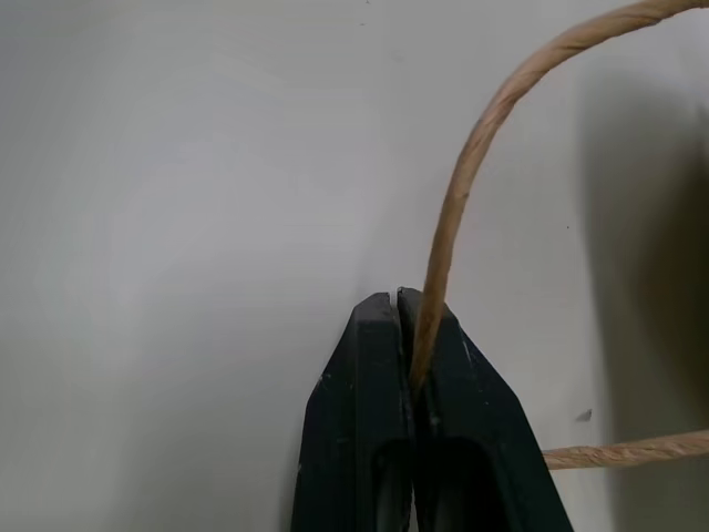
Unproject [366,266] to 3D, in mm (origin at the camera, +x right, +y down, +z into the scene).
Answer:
(4, 0, 104)

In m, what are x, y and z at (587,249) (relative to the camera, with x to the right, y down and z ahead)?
(0.068, -0.005, 0.124)

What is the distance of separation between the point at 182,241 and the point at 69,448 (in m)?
0.045

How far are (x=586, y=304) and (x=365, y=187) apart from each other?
0.068 meters

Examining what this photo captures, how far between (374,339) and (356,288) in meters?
0.032

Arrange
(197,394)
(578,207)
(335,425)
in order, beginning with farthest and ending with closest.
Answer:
(578,207) > (197,394) > (335,425)

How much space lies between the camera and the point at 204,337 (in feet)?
0.297

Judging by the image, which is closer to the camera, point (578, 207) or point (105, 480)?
point (105, 480)

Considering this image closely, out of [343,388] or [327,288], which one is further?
[327,288]

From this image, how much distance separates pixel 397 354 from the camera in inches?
2.73

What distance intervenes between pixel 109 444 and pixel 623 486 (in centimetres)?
10.9

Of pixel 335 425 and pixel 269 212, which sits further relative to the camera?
pixel 269 212

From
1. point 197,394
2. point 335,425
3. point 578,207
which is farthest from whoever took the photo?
point 578,207

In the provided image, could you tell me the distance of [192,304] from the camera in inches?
3.60

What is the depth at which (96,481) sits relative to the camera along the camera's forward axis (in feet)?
0.262

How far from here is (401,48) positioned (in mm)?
124

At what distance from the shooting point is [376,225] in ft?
0.352

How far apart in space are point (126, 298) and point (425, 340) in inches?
2.40

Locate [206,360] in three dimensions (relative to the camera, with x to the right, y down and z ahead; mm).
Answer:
(-29, 19, 89)

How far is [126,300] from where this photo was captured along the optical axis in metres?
0.088

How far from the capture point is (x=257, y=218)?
3.94 inches

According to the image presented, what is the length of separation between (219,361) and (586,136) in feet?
0.406

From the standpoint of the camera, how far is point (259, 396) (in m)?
0.090
